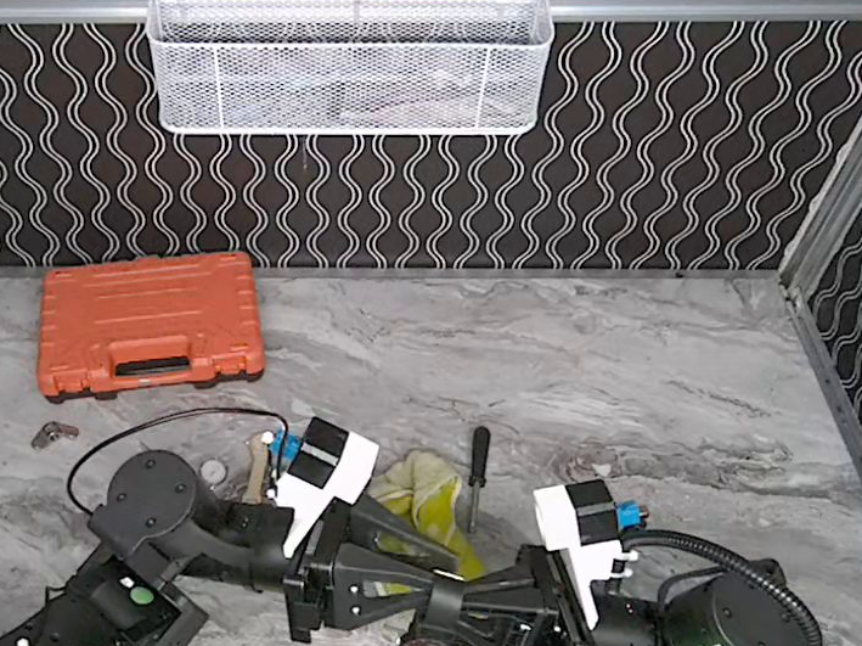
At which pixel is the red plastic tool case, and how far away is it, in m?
(191, 321), 1.127 m
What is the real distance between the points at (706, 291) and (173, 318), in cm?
71.4
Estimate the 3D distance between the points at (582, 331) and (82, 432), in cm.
64.3
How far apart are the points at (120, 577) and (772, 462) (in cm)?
78.6
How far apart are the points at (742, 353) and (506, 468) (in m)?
0.369
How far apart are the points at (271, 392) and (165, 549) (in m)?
0.552
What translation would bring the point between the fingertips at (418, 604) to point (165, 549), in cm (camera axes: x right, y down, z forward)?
-16.2, -4.4, -3.8
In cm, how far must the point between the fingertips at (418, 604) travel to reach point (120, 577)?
20.3
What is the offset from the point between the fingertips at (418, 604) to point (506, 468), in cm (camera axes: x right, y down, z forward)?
15.0, -4.2, 44.1
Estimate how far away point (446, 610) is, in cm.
57.7
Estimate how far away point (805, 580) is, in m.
0.951
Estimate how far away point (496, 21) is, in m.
0.945
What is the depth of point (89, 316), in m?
1.129
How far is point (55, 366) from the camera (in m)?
1.067
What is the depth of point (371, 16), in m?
0.943
